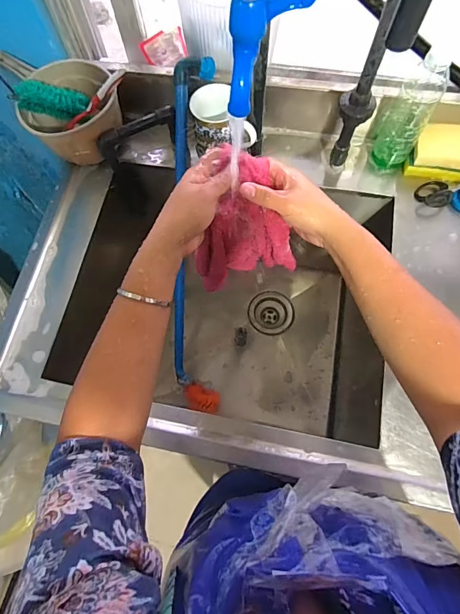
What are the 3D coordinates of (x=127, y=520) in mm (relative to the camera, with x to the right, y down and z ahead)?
(-81, 169, 302)

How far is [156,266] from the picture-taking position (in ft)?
1.210

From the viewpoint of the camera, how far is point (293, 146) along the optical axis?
707mm

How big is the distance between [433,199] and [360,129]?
0.615 feet

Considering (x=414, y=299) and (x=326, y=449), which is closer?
(x=414, y=299)

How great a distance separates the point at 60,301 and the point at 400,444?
1.898 feet

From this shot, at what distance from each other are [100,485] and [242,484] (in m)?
0.452

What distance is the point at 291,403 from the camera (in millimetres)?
926

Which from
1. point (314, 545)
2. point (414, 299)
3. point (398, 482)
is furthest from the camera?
point (398, 482)

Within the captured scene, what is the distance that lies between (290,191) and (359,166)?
1.317 ft

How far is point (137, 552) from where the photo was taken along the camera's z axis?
27.3 cm

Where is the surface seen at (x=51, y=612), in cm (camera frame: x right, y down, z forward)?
(-10.7, 18.2, 22.9)

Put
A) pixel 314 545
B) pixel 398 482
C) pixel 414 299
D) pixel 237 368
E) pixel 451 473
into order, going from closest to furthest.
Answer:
1. pixel 314 545
2. pixel 451 473
3. pixel 414 299
4. pixel 398 482
5. pixel 237 368

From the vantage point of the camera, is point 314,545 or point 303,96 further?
point 303,96

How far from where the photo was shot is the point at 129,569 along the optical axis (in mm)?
269

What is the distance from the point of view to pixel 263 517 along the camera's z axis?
1.039 feet

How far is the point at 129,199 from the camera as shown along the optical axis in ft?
2.422

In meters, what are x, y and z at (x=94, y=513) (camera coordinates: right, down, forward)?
(-0.103, 0.156, 0.288)

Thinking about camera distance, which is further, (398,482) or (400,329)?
(398,482)

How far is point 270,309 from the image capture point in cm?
103.6

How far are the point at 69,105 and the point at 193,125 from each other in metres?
0.229

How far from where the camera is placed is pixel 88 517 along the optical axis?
282mm

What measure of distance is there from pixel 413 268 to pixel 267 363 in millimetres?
438
